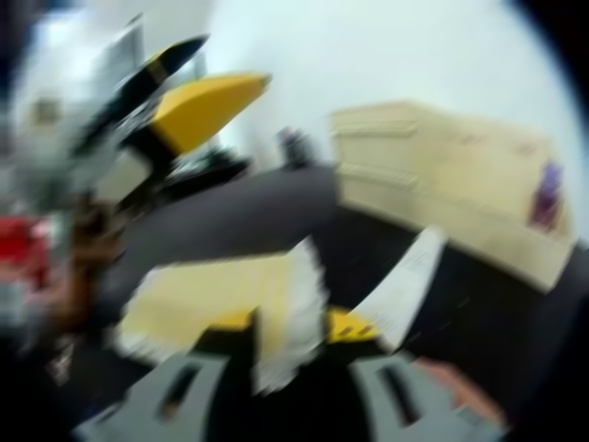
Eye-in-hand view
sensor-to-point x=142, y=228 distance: 397 mm
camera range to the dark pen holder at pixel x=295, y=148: 627 mm
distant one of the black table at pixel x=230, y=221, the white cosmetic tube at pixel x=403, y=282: the black table
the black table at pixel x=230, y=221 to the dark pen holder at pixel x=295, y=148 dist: 404 mm
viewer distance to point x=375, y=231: 219 mm
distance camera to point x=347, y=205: 298 mm
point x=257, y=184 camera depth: 530 mm
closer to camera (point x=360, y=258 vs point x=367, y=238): point x=360, y=258
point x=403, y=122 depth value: 164 mm
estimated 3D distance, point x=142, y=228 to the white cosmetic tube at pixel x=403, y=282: 548 mm
